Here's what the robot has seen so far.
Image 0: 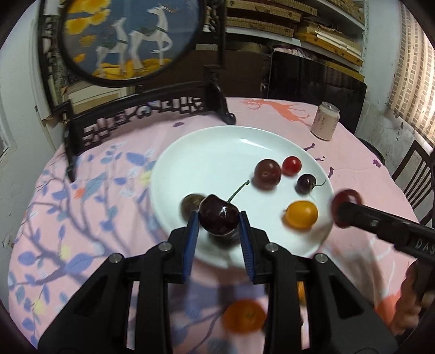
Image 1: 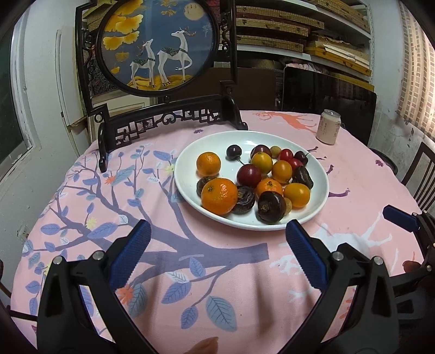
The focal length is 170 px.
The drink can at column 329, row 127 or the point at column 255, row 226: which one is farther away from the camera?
The drink can at column 329, row 127, it's more distant.
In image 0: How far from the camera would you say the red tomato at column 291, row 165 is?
The depth is 24 cm.
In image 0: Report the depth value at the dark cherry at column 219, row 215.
About 11 cm.
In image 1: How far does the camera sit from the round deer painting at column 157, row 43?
28 cm, roughly.
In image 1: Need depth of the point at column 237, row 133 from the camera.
Depth: 36 cm.
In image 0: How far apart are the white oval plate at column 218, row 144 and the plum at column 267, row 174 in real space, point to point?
That's roughly 11 cm.
